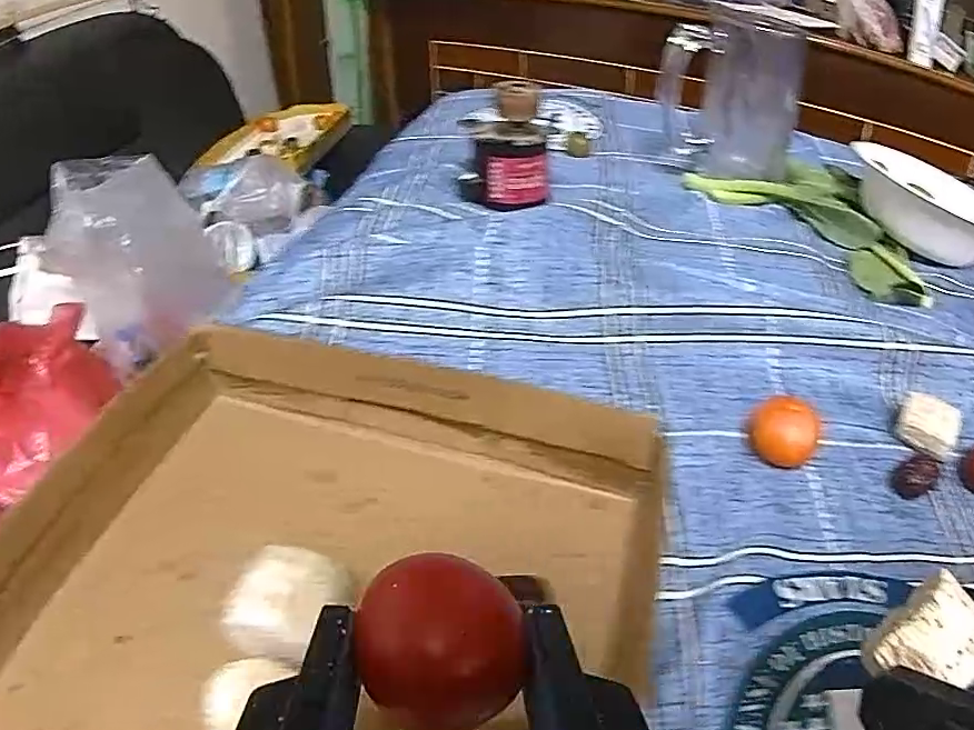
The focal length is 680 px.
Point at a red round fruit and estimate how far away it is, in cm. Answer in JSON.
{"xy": [439, 641], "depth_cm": 10.3}
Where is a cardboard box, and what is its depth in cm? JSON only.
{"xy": [110, 652], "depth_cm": 20.4}
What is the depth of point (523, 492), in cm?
26.9
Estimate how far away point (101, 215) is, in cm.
61.5
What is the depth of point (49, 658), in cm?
19.9
